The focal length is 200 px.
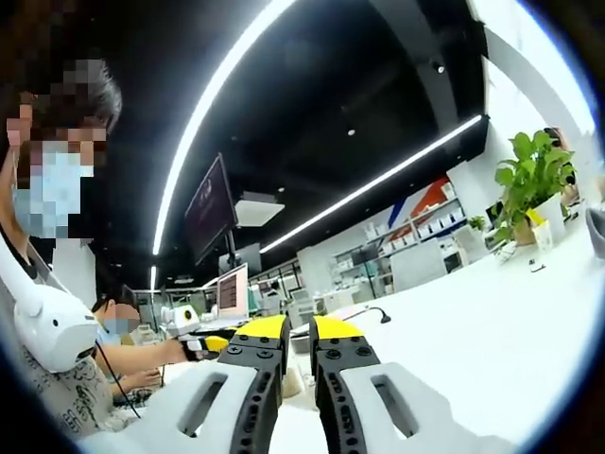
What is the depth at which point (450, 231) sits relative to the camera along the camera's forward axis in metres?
3.855

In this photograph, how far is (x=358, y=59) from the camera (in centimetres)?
163.6

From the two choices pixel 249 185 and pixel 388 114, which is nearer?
pixel 388 114

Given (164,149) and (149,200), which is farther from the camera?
(149,200)

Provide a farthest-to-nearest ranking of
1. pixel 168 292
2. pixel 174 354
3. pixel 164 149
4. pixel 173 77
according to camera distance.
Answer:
pixel 168 292 → pixel 164 149 → pixel 173 77 → pixel 174 354

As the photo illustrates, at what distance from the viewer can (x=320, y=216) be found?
4687mm

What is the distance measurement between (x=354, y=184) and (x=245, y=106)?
302.9 centimetres

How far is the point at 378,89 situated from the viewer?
209.7 cm

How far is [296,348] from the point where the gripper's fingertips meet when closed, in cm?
14.5

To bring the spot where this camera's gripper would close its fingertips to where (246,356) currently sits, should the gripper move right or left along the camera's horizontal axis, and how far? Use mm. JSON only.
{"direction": "left", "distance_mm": 32}

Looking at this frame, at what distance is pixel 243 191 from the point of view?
3.414 m

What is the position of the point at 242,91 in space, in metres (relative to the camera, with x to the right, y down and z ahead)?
(-0.644, -1.507, 1.796)

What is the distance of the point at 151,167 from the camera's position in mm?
2220

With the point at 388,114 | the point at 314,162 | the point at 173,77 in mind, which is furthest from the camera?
the point at 314,162

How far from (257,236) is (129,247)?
357.1 cm

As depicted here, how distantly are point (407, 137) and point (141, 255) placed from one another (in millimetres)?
7078

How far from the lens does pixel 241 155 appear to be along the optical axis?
8.990ft

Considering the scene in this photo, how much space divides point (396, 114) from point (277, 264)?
5.173 meters

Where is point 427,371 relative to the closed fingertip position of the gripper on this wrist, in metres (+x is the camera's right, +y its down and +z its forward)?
(0.173, 0.154, 0.057)

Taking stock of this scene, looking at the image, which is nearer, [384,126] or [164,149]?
[164,149]

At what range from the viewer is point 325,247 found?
243.47 inches

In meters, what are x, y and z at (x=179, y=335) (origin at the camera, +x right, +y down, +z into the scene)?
(-0.268, 0.243, 0.334)

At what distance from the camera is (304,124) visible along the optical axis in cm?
252.5

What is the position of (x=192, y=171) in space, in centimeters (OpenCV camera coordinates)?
(-165.2, -83.4, 266.8)

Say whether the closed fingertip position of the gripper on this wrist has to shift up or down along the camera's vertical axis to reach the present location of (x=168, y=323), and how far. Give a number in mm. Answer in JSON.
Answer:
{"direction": "down", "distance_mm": 168}

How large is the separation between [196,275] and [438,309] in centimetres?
623.7

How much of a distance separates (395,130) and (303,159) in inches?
68.46
